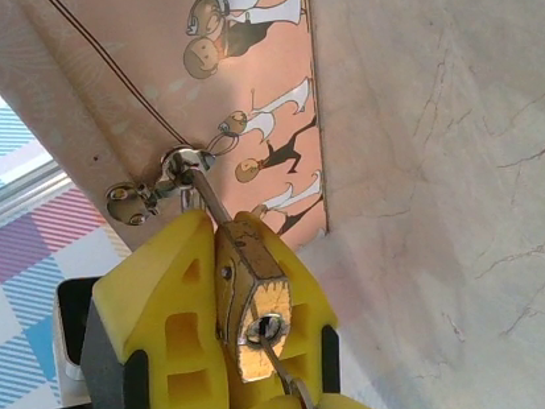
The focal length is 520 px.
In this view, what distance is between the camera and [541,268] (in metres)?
0.122

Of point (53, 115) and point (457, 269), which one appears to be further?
point (457, 269)

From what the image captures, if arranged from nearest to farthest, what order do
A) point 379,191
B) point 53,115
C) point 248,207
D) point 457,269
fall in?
point 53,115 < point 457,269 < point 379,191 < point 248,207

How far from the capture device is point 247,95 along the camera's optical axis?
169mm

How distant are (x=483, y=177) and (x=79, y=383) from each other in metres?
0.158

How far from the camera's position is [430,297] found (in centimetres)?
19.7

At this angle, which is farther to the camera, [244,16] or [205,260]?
[244,16]

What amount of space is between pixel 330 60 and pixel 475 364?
0.125 metres

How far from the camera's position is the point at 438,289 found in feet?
0.611

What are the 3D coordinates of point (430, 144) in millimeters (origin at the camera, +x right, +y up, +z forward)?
(43, 16, 139)

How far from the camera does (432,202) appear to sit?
0.155 m

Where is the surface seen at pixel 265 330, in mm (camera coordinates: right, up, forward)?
(-1, -29, 117)

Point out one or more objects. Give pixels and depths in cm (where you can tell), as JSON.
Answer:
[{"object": "pink tin", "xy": [108, 5], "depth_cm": 12.7}, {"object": "padlock", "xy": [250, 288], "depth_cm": 11.1}, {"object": "key", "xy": [289, 376]}]

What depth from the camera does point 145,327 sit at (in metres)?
0.119

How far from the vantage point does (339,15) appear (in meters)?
0.146

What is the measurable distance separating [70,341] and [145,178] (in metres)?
0.074

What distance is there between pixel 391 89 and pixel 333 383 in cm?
8.2

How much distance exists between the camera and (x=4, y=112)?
73.9cm
